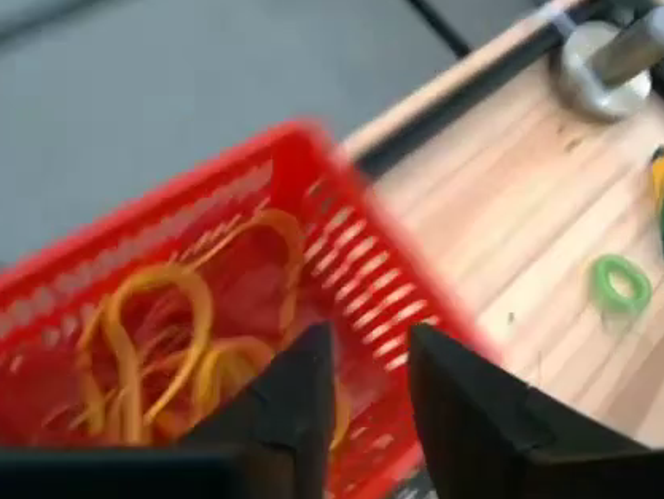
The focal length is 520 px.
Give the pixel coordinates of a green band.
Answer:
[621, 281]

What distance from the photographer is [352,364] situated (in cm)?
21.1

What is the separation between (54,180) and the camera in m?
1.22

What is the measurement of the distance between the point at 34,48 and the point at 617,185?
1418 millimetres

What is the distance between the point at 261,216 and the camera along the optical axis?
0.670ft

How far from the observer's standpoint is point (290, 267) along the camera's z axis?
21.1 cm

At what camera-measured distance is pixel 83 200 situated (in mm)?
1216

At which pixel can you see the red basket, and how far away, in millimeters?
(115,319), 177 millimeters

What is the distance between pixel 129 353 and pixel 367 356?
92 mm

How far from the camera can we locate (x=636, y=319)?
421mm

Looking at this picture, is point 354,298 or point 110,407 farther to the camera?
point 354,298

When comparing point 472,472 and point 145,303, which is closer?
point 472,472

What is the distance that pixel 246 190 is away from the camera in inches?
7.42

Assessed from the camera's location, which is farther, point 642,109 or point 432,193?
point 642,109

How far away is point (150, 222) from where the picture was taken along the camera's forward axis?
16.6 cm

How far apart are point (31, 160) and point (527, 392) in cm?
139.0

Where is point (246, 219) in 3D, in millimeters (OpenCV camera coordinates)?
(-34, -12, 202)

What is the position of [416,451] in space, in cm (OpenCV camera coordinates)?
(2.5, 5.9, 15.0)

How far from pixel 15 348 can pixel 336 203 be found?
118 millimetres
